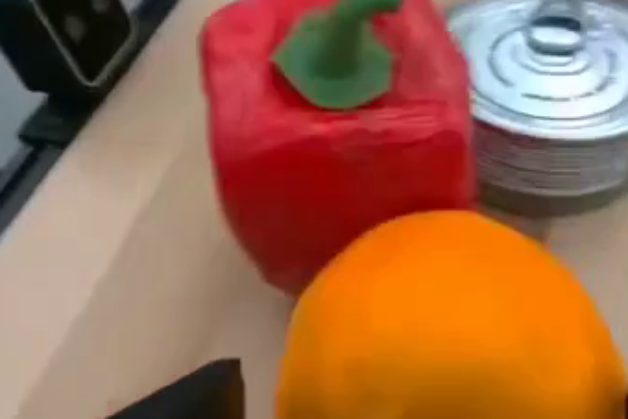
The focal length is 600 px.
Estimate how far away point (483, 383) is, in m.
0.091
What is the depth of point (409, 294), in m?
0.098
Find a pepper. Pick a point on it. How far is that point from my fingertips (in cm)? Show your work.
Where the fingertips would meet: at (434, 380), depth ~ 10.9 cm
Pepper: at (333, 119), depth ~ 13.0 cm
Ahead = object depth - fingertip depth = 13.0 - 10.9 = 2.1 cm
Right of the fingertips ~ -2.0 cm
Down from the fingertips ~ -5.3 cm
Straight-line distance = sqrt(ahead**2 + right**2 + down**2) = sqrt(2.1**2 + (-2.0)**2 + (-5.3)**2) = 6.0 cm
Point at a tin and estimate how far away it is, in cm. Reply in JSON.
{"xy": [567, 80], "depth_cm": 19.1}
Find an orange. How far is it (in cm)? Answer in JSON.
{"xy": [451, 386], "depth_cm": 9.1}
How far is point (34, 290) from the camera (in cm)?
19.3
